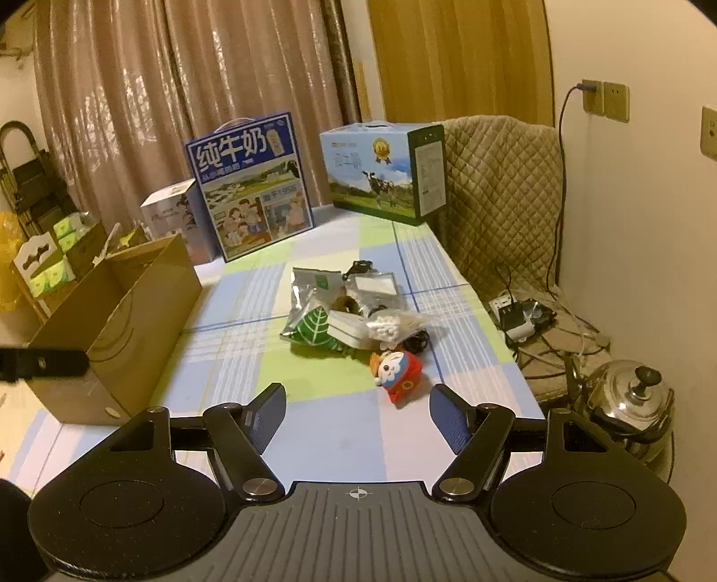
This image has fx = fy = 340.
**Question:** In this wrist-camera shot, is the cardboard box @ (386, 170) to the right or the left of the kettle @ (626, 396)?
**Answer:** Left

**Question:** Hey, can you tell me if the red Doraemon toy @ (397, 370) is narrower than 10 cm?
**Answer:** Yes

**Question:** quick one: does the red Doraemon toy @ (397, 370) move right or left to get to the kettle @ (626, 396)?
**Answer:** Right

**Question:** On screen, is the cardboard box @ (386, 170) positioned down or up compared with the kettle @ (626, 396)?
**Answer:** Up

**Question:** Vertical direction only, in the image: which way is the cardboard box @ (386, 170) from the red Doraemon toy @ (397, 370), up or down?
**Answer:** Up

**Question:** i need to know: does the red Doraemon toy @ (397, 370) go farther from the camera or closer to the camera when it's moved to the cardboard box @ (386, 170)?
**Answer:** Farther

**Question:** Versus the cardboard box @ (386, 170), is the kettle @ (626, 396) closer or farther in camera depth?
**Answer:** Closer

